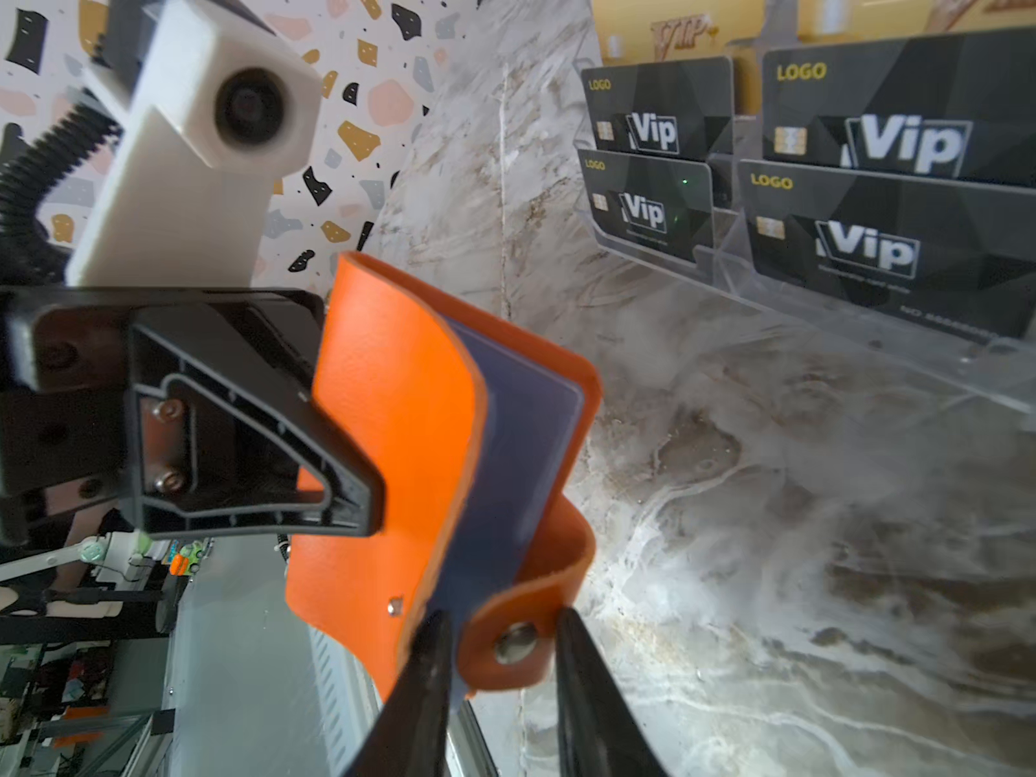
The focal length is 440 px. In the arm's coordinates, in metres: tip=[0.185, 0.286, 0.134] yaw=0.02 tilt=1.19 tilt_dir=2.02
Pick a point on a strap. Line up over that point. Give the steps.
Strap: pixel (513, 646)
Going straight down, the gripper lands at: (500, 633)
Error right in the image: about 0.001 m
Error up in the image: about -0.003 m
Image right, in the arm's axes = (cos(yaw), sin(yaw)) = (cos(0.02), sin(0.02)) = (1.000, 0.020)
Image up, in the arm's axes = (-sin(yaw), cos(yaw)) = (-0.020, 1.000)
Move = error right * image right + error up * image up = 0.001 * (1.000, 0.020) + (-0.003) * (-0.020, 1.000) = (0.001, -0.003) m
Target = tip + move = (0.185, 0.286) + (0.001, -0.003) = (0.186, 0.283) m
Distance to move = sqrt(0.001^2 + (-0.003)^2) = 0.003 m
Already lined up (within 0.02 m)? 0.003 < 0.02, so yes
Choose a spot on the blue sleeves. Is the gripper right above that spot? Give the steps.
Blue sleeves: pixel (516, 438)
Going straight down, the gripper lands at: (500, 633)
Error right in the image: about 0.019 m
Error up in the image: about 0.033 m
Image right, in the arm's axes = (cos(yaw), sin(yaw)) = (cos(0.02), sin(0.02)) = (1.000, 0.020)
Image up, in the arm's axes = (-sin(yaw), cos(yaw)) = (-0.020, 1.000)
Move = error right * image right + error up * image up = 0.019 * (1.000, 0.020) + 0.033 * (-0.020, 1.000) = (0.018, 0.033) m
Target = tip + move = (0.185, 0.286) + (0.018, 0.033) = (0.203, 0.319) m
Distance to move = sqrt(0.018^2 + 0.033^2) = 0.038 m
Lined up (within 0.02 m)? 0.038 >= 0.02, so no
